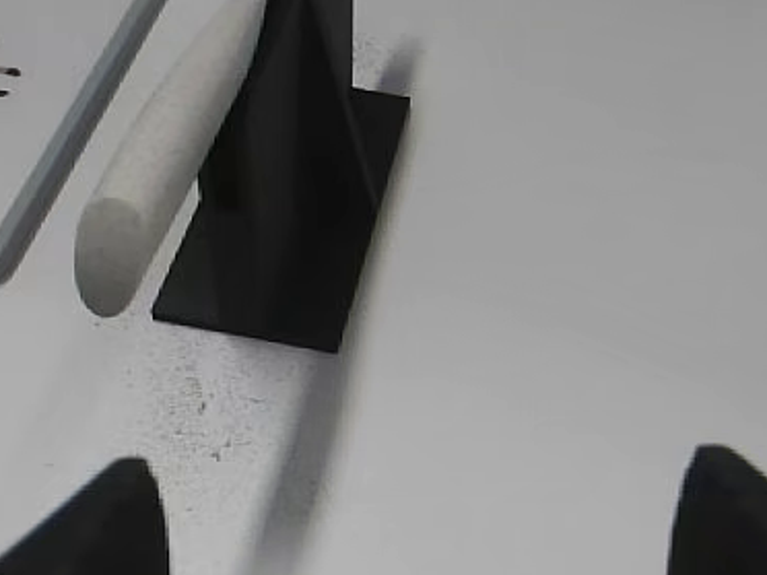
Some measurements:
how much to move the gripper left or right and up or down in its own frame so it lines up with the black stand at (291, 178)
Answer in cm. left 4.8 centimetres, down 4.0 centimetres
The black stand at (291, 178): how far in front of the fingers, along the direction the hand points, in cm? approximately 29.2 centimetres
